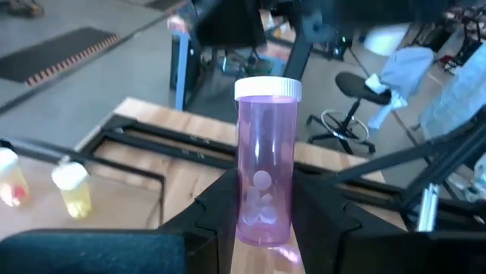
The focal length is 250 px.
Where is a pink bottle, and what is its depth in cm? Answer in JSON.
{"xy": [267, 95], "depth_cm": 9.4}
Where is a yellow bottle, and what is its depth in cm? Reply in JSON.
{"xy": [70, 173], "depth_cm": 24.0}
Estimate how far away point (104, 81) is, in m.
2.205
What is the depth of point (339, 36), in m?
0.175
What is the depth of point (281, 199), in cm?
9.7
